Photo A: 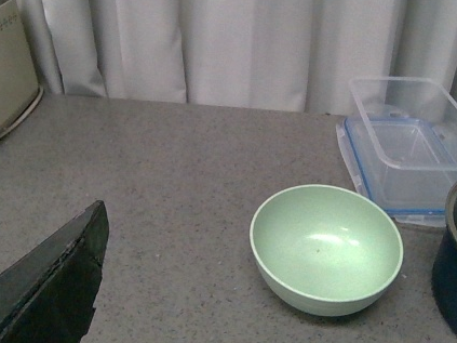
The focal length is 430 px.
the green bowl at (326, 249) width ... 13.3 cm
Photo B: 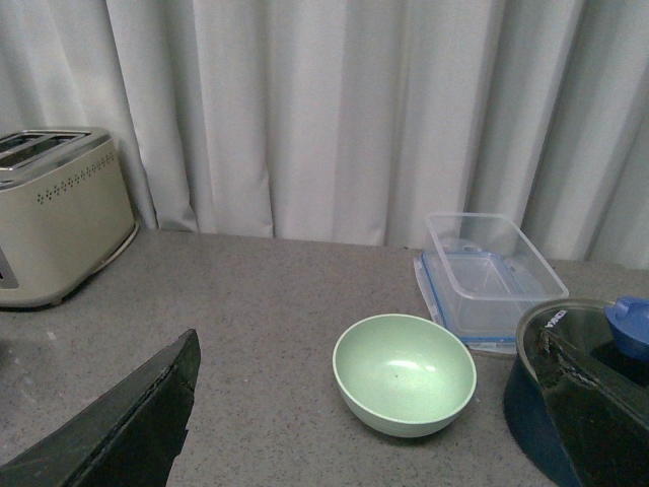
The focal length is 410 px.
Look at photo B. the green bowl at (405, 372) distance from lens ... 43.5 cm
